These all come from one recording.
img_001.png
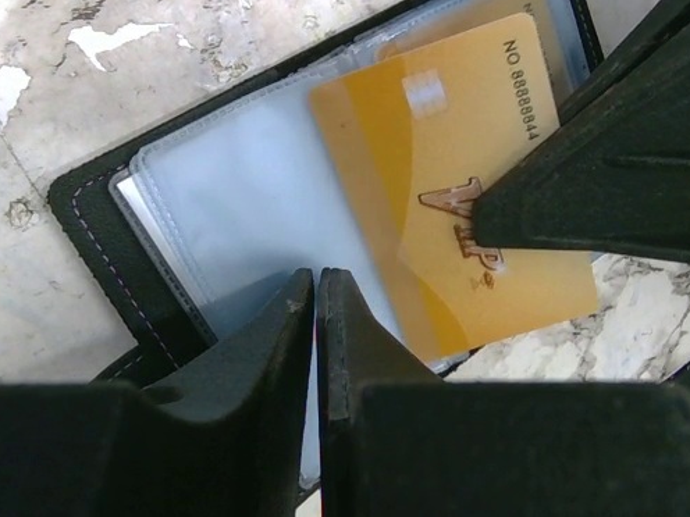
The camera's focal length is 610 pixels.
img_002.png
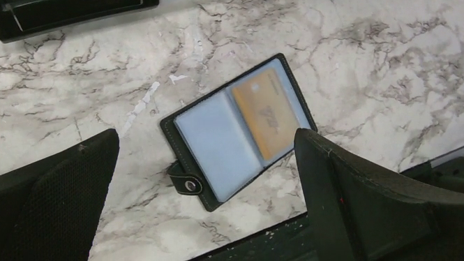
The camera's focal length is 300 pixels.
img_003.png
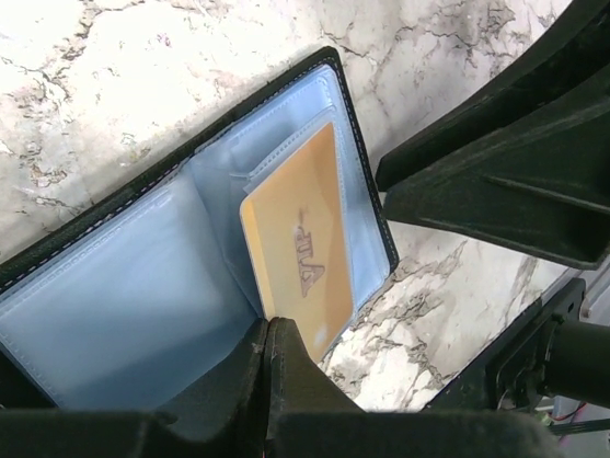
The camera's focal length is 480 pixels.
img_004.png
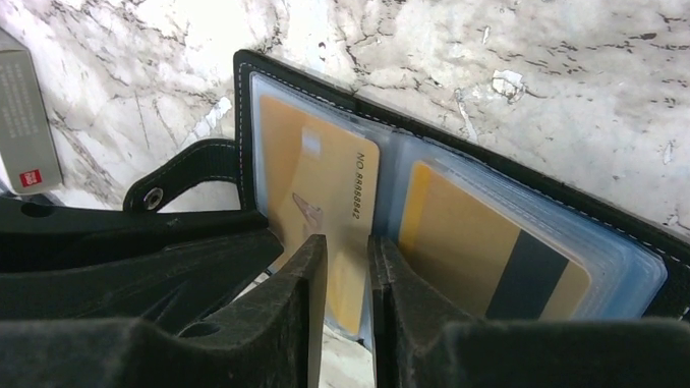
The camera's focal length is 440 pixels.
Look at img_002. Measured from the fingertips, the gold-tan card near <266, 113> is 7.1 inches away.
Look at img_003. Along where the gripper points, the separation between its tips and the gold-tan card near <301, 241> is 0.8 inches.
